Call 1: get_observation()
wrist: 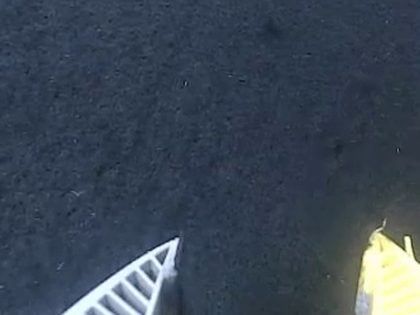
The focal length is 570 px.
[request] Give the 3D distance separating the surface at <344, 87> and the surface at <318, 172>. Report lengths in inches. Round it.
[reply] 2 in
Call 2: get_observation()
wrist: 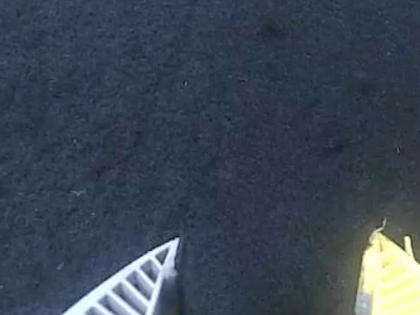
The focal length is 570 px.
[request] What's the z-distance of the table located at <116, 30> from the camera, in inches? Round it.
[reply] 10 in
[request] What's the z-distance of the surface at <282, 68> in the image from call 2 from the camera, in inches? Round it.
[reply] 9 in
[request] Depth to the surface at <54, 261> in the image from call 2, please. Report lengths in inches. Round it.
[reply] 7 in
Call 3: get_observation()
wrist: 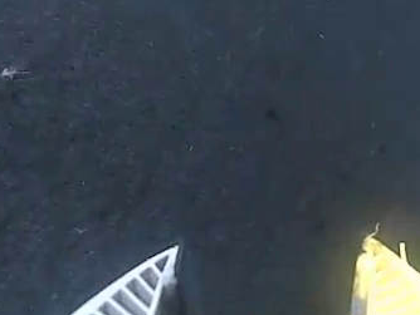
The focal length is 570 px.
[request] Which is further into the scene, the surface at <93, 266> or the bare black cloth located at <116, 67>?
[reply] the bare black cloth located at <116, 67>
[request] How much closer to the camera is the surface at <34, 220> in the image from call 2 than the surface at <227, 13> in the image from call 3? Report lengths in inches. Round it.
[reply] 5 in
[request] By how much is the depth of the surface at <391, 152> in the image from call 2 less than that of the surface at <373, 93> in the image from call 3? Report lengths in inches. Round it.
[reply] 3 in
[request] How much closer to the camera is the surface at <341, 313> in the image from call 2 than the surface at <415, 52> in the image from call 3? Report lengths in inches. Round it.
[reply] 6 in
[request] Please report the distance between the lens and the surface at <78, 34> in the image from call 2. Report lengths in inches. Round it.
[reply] 9 in
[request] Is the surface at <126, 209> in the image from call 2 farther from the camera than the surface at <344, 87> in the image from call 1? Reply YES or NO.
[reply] NO
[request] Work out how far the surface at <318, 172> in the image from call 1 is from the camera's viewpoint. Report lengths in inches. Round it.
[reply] 8 in
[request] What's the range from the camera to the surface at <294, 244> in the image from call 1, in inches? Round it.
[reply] 8 in
